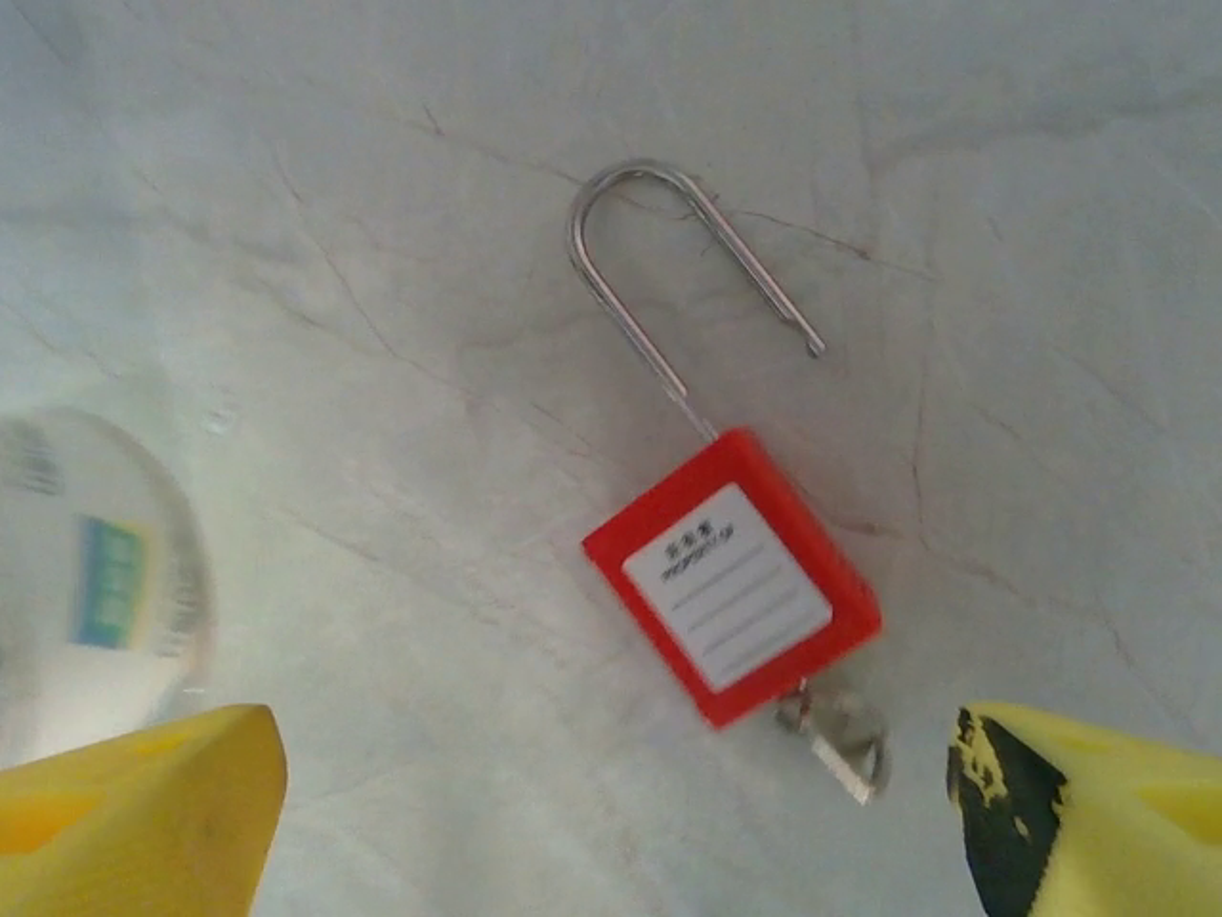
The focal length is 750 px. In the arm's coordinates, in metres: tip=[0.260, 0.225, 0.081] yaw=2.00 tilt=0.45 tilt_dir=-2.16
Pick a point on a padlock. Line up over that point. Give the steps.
Padlock: pixel (728, 572)
Spot straight below the gripper: (679, 624)
Gap right in the image ≈ 0.009 m
Gap up in the image ≈ 0.011 m
Image right, in the arm's axes = (cos(yaw), sin(yaw)) = (cos(2.00), sin(2.00)) = (-0.416, 0.909)
Image up, in the arm's axes = (-sin(yaw), cos(yaw)) = (-0.909, -0.416)
Move = gap right * image right + gap up * image up = 0.009 * (-0.416, 0.909) + 0.011 * (-0.909, -0.416) = (-0.014, 0.004) m
New position = tip + move = (0.260, 0.225) + (-0.014, 0.004) = (0.246, 0.229) m
Length of the move = sqrt((-0.014)^2 + 0.004^2) = 0.015 m
Lined up before the move (within 0.02 m)? 0.015 < 0.02, so yes
